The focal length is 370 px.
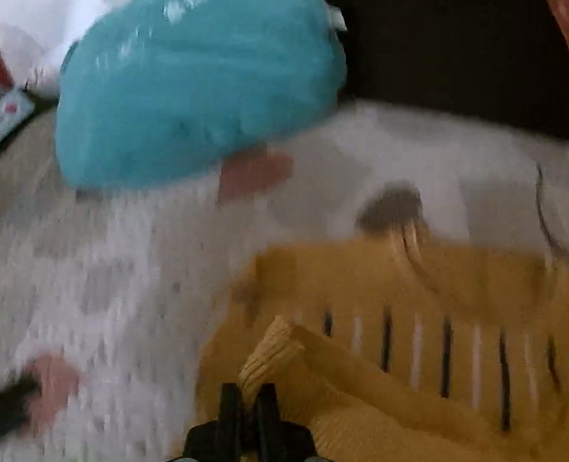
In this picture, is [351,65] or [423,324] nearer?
[423,324]

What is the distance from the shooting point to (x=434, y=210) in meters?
0.348

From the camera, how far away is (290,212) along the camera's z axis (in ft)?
1.246

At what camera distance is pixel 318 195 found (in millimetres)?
388

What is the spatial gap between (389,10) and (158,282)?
1.452 ft

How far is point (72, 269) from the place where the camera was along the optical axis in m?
0.373

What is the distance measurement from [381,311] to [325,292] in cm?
4.7

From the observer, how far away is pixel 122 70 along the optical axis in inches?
15.10

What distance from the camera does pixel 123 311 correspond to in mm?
327

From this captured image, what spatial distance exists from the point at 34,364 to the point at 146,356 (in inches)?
5.28

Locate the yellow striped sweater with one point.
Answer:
[458,363]

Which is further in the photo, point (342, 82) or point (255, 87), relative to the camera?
point (342, 82)

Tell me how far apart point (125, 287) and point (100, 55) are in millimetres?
300

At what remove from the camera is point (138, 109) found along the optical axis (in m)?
0.382

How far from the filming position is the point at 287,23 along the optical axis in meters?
0.372

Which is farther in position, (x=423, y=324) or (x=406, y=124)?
(x=406, y=124)

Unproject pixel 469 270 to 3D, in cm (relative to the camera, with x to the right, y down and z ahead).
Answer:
(15.6, 2.7, 28.3)

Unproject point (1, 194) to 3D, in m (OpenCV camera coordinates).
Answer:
(-0.425, -0.075, 0.446)
